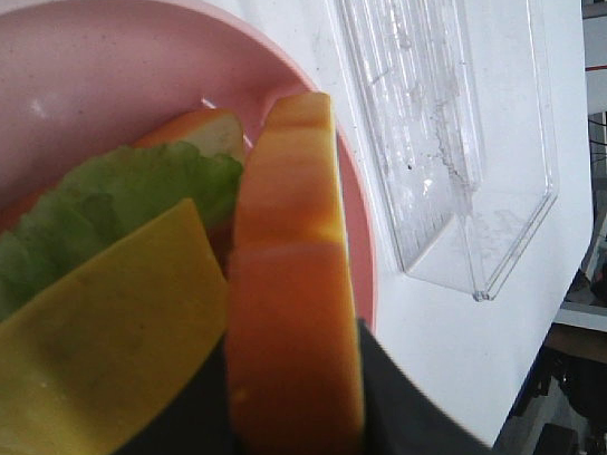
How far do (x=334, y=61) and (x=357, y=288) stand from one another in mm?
108

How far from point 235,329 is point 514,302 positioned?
456 mm

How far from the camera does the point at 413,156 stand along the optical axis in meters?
0.288

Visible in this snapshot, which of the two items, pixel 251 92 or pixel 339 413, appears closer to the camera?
pixel 339 413

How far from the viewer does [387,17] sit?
29.0 centimetres

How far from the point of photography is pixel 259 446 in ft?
0.242

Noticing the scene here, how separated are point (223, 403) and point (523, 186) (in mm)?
345

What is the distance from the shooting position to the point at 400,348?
332mm

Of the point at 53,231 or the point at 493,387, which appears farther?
the point at 493,387

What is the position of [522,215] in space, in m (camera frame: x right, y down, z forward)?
(0.140, -0.008, 0.357)

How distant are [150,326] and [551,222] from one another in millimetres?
508

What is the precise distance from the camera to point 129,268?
0.127 metres

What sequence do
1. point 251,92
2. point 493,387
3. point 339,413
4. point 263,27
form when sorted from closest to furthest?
1. point 339,413
2. point 251,92
3. point 263,27
4. point 493,387

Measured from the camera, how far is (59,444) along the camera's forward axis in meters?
0.118

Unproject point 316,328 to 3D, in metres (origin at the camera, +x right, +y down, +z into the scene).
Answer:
(0.002, 0.014, 0.075)

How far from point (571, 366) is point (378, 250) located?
214.2 centimetres

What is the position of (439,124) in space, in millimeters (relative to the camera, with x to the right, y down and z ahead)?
(64, -49, 260)

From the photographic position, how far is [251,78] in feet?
0.631

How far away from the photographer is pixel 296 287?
7.7 centimetres

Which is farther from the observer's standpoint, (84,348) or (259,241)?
(84,348)

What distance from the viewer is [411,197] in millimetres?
310

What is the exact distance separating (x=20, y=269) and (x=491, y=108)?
0.339 m

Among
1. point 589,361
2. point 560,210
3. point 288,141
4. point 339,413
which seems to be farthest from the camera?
point 589,361
